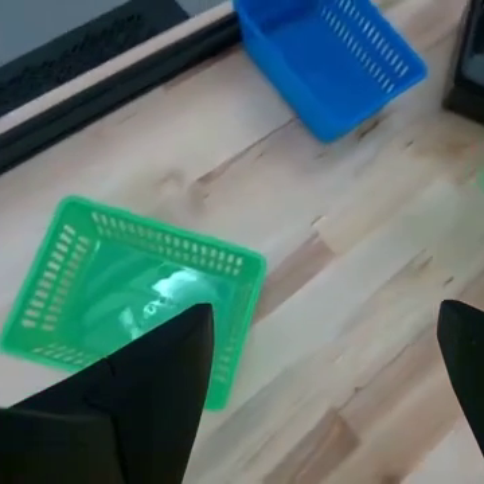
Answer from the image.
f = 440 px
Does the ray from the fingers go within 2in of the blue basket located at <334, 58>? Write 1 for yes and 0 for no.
0
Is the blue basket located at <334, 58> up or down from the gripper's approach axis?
up
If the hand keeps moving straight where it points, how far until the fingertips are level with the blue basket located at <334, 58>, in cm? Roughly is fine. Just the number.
39
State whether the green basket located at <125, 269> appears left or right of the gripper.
left
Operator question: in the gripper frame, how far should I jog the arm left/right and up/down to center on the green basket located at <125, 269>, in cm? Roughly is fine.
left 14 and down 8
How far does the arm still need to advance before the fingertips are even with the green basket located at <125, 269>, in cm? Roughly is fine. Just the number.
23
